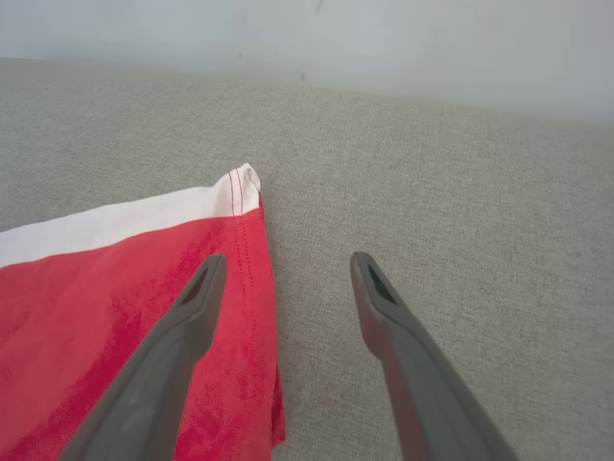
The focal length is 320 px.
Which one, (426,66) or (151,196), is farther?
(426,66)

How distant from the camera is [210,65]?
1.568 ft

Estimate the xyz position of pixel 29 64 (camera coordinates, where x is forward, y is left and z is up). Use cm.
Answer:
(36.6, 33.3, 20.1)

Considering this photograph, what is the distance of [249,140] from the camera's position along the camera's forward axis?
257 mm

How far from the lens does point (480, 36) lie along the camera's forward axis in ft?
1.128

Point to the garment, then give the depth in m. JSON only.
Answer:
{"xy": [50, 289], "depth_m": 0.187}

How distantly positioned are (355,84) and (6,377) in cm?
45.6

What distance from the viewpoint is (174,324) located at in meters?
0.077

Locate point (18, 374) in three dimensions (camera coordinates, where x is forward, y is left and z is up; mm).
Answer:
(157, 159, -79)

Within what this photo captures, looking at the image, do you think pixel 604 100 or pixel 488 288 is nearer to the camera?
pixel 488 288

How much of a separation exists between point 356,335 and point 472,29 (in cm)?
35.4

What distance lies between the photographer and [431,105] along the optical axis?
10.82 inches

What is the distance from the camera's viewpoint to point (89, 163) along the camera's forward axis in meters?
0.251

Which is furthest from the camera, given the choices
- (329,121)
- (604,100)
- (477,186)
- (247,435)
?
(604,100)

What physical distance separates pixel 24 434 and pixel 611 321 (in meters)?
0.310

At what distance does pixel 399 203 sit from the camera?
21.0cm

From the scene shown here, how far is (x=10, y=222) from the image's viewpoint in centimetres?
22.4

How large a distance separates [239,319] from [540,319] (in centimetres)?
16.2
